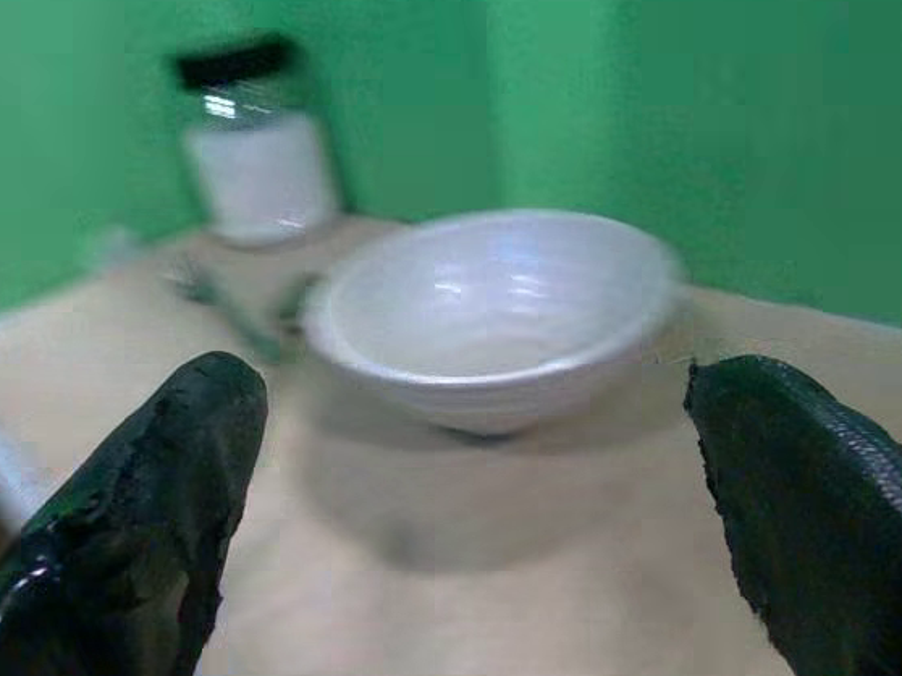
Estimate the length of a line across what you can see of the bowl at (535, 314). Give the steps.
True span ≈ 14.4 cm
Opposite edges: (322, 355), (676, 288)
Apparent span = √((676 - 322)² + (355 - 288)²) = 360 px
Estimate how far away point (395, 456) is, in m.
0.284
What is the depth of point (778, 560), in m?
0.079
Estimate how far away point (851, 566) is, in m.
0.065
